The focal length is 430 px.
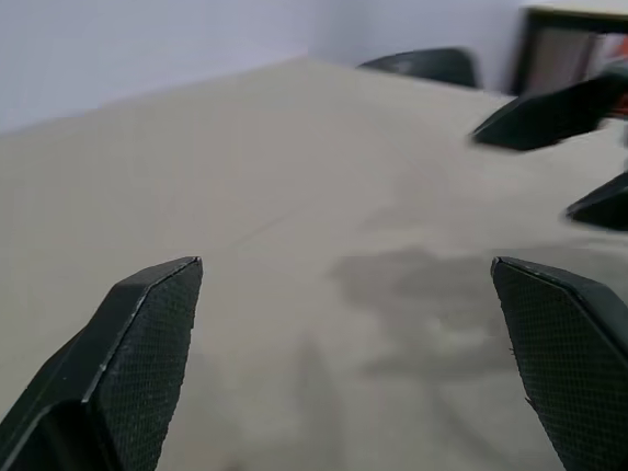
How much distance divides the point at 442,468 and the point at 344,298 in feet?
0.353

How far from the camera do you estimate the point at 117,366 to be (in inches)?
2.48

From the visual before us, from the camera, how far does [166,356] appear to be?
3.14 inches

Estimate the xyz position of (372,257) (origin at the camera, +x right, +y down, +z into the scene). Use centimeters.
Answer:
(3.9, 1.5, 29.3)

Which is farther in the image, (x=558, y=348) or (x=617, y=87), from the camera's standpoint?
(x=617, y=87)

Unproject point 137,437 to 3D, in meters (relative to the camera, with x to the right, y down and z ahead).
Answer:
(-0.028, 0.032, 0.068)

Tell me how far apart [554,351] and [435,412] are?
0.418 feet

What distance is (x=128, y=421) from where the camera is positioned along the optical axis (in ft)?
0.215

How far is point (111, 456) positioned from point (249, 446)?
13.2cm

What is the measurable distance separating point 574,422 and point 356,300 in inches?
7.26

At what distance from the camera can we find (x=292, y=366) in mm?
215

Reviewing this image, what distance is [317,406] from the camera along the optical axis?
0.197 metres

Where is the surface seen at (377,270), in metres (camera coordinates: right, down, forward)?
(0.041, 0.022, 0.281)

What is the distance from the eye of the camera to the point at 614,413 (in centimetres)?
6.4

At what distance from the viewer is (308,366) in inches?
8.46

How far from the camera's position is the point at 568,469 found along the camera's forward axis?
0.075 m

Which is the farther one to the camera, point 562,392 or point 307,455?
point 307,455

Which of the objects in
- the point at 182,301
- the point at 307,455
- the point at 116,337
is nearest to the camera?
the point at 116,337

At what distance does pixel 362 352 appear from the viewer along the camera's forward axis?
223 mm

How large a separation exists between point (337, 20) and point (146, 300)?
0.847 m

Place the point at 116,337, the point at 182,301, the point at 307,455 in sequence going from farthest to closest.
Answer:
1. the point at 307,455
2. the point at 182,301
3. the point at 116,337

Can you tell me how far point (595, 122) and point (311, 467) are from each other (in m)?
0.221
